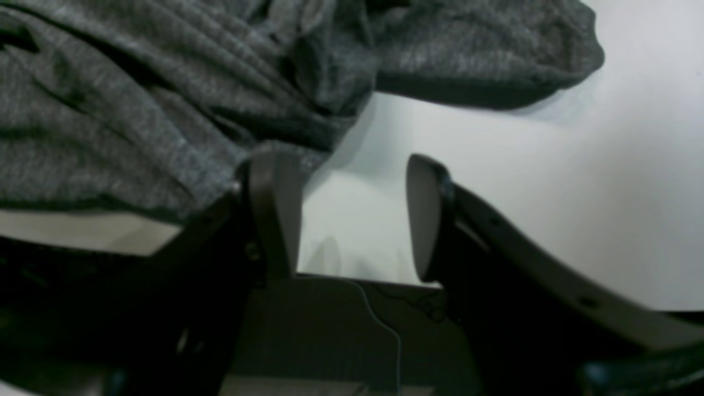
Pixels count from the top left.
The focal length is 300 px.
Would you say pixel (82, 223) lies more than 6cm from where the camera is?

Yes.

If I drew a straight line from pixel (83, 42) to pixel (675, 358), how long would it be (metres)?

0.210m

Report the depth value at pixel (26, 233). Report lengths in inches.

Roughly 5.5in from the viewpoint.

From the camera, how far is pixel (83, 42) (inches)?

Approximately 5.2in.

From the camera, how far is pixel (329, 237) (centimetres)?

16.2cm, roughly.

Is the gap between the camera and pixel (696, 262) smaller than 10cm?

No.

